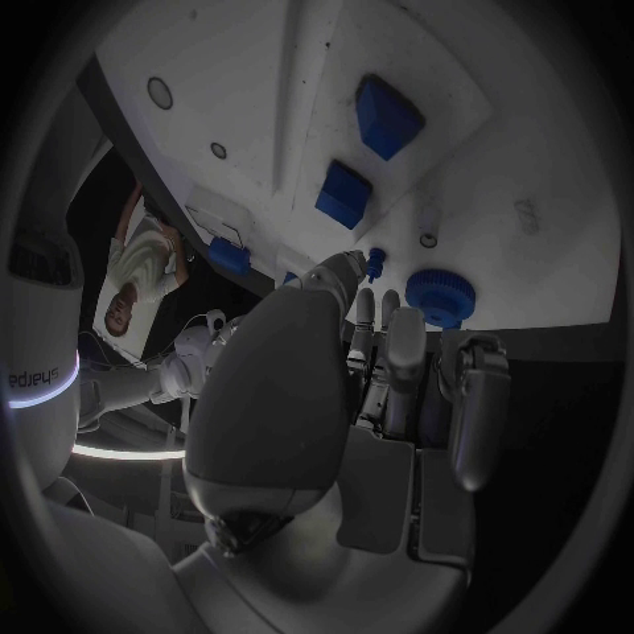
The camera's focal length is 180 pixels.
Between the spot at <267, 128> and the round blue knob at <440, 292>, the lens is nearest to the spot at <267, 128>.
From the lens, the small blue peg at <375, 260> is about 13.1cm away.
Measured from the camera, the spot at <293, 147> is 7.9cm away.
Between the spot at <422, 285> and the spot at <194, 352>, the lens is nearest to the spot at <422, 285>.
The camera sees the spot at <456, 192> at a depth of 6.1cm.
The nearer to the camera, of the spot at <229, 209> and the spot at <246, 144>, is the spot at <246, 144>.
The vector from the round blue knob at <440, 292> to the small blue peg at <375, 260> has a length of 5.5cm.
Measured in 3D, the distance from the spot at <194, 352> to the spot at <293, 147> is 29.4cm.
